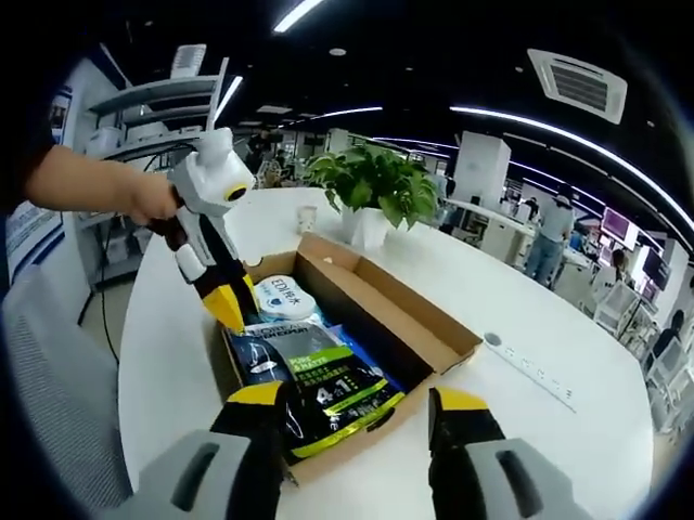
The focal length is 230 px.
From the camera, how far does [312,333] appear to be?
0.840 ft

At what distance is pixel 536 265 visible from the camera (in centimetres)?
205.8

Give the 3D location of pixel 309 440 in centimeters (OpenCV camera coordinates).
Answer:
(-3.3, 11.4, 13.2)

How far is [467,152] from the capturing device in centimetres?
449.3

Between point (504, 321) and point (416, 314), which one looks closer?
point (416, 314)

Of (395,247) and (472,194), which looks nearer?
(395,247)

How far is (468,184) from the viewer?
4708mm

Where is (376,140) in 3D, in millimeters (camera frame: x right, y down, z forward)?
(567, -3866, 5462)

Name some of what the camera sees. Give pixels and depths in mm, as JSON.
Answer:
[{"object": "open shoe box", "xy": [358, 314], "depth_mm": 270}]

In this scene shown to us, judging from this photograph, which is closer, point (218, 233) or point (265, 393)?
point (265, 393)

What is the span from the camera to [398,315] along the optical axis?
371 mm

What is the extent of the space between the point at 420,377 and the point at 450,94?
4.49 metres

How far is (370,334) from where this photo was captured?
0.842 feet

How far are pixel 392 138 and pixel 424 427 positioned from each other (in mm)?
6629

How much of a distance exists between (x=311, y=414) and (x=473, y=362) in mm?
285

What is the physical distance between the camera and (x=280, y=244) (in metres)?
0.62

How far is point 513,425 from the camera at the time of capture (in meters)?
0.21

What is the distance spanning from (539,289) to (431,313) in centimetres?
63.2
